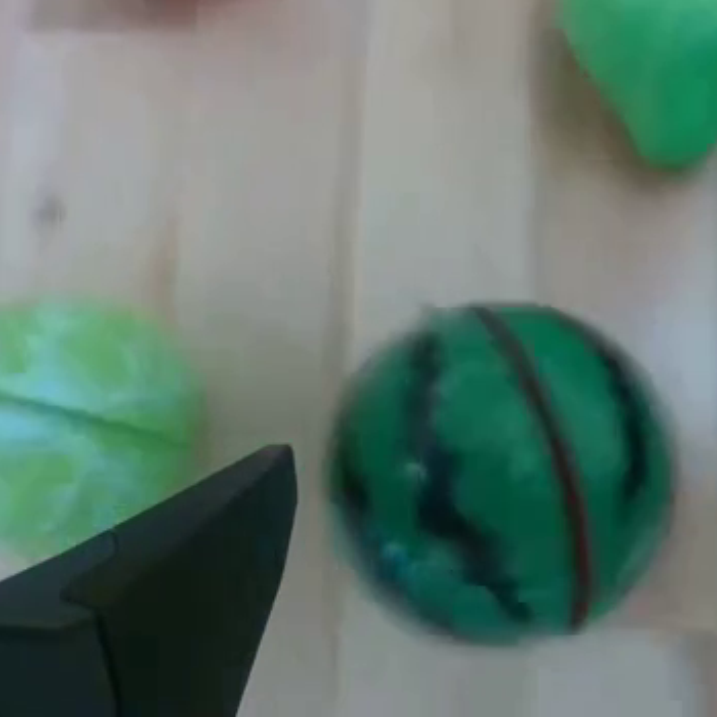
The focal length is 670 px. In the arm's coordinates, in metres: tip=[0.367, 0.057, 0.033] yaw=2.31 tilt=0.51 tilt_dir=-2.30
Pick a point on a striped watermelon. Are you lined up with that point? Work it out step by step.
Striped watermelon: pixel (500, 453)
Spot straight below the gripper: (519, 465)
Offset right in the picture: about -0.003 m
Offset up in the picture: about 0.001 m
Picture right, in the arm's axes = (cos(yaw), sin(yaw)) = (cos(2.31), sin(2.31)) = (-0.674, 0.739)
Picture up, in the arm's axes = (-sin(yaw), cos(yaw)) = (-0.739, -0.674)
Move = offset right * picture right + offset up * picture up = -0.003 * (-0.674, 0.739) + 0.001 * (-0.739, -0.674) = (0.001, -0.003) m
Goal = tip + move = (0.367, 0.057) + (0.001, -0.003) = (0.368, 0.054) m
Distance to move = sqrt(0.001^2 + (-0.003)^2) = 0.003 m
Lined up (within 0.02 m)? 0.003 < 0.02, so yes
